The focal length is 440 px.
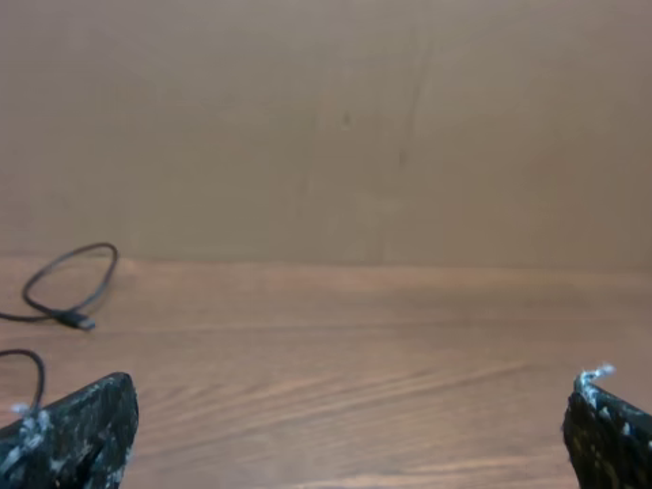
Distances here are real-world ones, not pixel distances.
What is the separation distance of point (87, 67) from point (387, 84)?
37.5 cm

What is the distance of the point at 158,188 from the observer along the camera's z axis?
0.614 m

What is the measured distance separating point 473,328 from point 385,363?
0.548 ft

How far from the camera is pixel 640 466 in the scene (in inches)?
2.71

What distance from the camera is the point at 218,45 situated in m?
0.549

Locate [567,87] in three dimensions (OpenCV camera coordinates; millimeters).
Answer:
(382, -249, 670)

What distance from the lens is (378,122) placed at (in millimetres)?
636

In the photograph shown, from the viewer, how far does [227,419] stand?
42.1 centimetres

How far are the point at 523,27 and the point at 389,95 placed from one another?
0.719 feet

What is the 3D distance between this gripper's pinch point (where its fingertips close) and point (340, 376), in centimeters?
41.2

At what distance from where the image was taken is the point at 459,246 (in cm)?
76.5

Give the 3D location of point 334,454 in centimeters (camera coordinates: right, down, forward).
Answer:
(0.8, 19.1, 40.1)

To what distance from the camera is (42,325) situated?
499 millimetres

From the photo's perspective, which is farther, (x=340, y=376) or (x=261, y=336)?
(x=261, y=336)

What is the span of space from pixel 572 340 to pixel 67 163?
73.0 cm

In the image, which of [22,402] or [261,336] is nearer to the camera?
[22,402]

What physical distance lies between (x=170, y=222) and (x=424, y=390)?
1.351 ft

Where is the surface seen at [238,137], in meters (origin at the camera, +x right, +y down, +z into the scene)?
(-0.117, -0.144, 0.605)

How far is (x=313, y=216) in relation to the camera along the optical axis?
0.681 m

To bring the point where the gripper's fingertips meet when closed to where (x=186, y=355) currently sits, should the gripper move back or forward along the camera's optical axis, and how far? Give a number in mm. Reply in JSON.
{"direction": "forward", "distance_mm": 393}

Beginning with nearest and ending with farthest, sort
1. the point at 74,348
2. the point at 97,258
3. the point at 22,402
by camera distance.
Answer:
the point at 22,402
the point at 74,348
the point at 97,258

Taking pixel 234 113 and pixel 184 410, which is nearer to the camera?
pixel 184 410

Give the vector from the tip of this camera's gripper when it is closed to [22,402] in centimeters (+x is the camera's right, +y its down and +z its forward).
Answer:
(-27.4, 10.7, 31.2)

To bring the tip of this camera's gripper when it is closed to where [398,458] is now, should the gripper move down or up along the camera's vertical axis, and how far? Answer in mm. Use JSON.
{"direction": "down", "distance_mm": 166}

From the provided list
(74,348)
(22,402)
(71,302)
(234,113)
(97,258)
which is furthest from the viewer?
(97,258)

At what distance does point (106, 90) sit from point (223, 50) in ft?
0.485

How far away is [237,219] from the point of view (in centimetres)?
65.7
